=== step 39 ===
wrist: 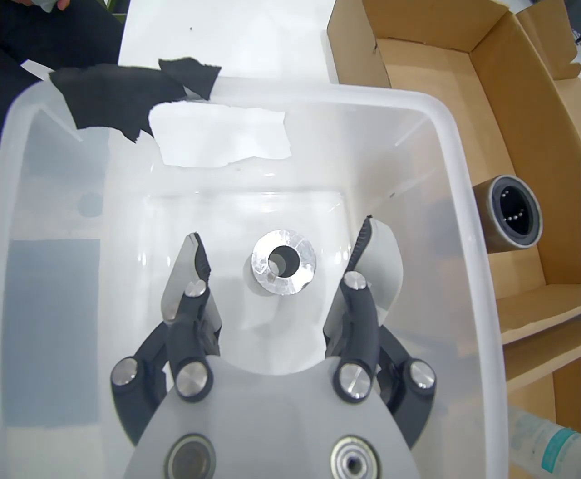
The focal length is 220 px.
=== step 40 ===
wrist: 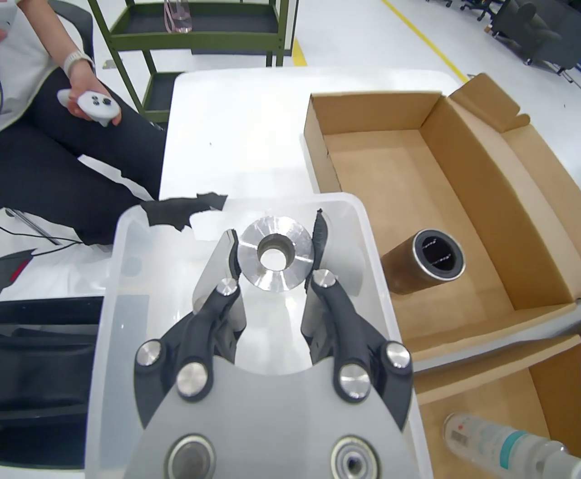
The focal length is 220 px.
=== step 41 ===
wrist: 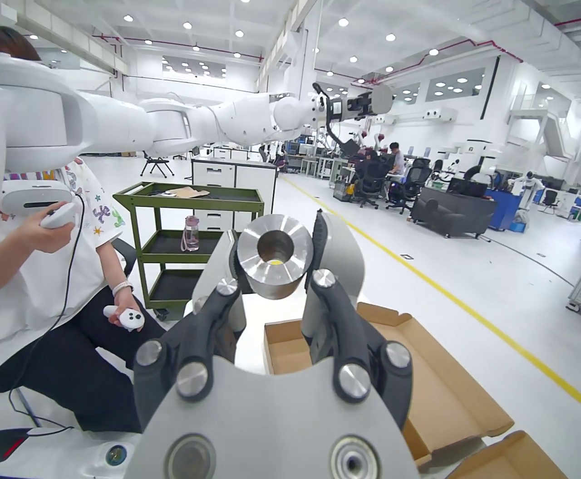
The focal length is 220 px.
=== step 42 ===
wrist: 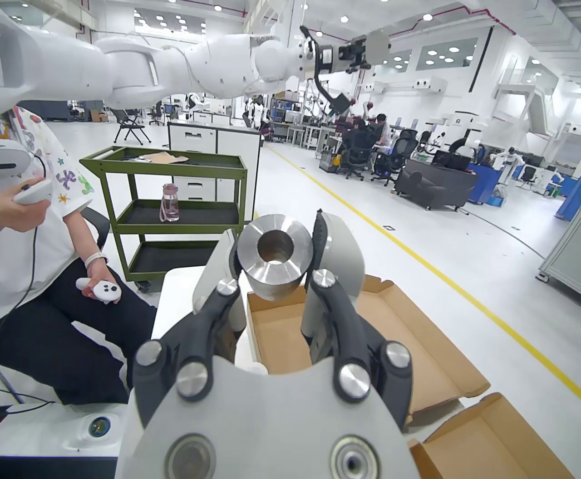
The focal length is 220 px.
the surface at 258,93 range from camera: 48.3 cm
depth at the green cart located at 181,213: 132.3 cm
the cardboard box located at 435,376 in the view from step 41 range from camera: 48.8 cm
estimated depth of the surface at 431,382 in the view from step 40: 16.7 cm
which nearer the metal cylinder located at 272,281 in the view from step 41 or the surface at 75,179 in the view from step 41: the metal cylinder located at 272,281 in the view from step 41
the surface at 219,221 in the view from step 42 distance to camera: 128.9 cm
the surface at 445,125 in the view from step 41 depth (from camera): 523.7 cm
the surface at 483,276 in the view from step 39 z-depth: 8.9 cm
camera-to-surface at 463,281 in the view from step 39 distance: 9.2 cm
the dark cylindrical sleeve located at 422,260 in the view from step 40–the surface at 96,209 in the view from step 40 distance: 58.2 cm
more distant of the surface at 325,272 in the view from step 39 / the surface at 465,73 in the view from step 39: the surface at 465,73 in the view from step 39
